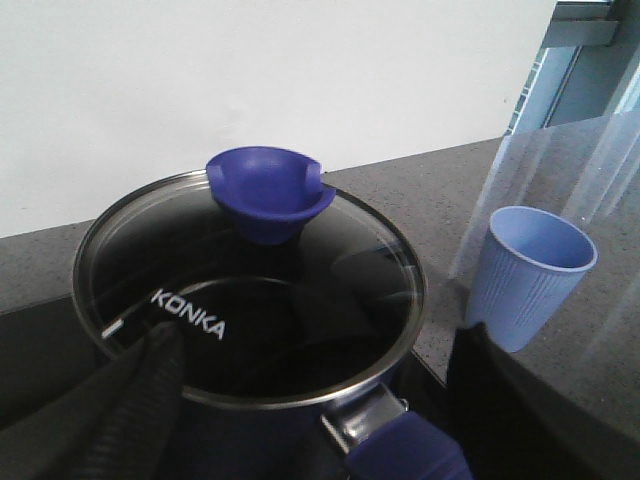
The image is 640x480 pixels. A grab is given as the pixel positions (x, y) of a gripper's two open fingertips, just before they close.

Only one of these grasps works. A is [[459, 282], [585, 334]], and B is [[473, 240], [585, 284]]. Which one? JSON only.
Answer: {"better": "B", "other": "slips"}

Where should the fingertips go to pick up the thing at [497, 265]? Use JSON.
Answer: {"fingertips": [[474, 238], [584, 292]]}

